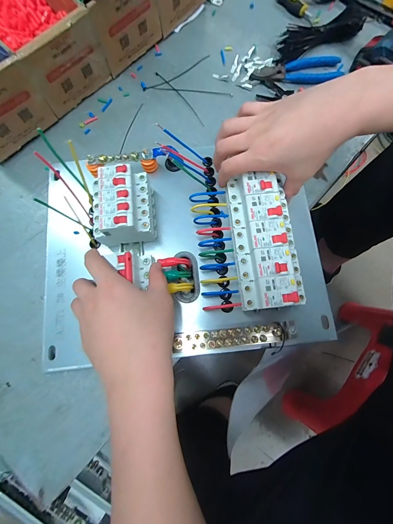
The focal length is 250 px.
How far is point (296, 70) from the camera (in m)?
0.447
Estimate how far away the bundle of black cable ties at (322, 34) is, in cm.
46.3
